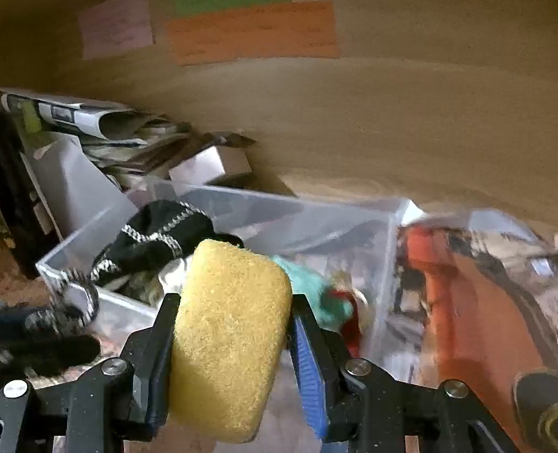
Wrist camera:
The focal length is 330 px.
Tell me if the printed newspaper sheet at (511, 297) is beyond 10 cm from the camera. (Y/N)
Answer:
Y.
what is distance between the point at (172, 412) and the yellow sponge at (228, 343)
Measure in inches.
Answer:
~1.1 in.
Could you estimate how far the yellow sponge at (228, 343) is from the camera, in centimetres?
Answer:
~8.8 cm.
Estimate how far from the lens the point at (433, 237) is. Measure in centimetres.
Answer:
~36.6 cm.
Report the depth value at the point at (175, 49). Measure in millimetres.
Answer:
~360 mm.
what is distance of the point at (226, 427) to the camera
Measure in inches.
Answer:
~3.1 in.
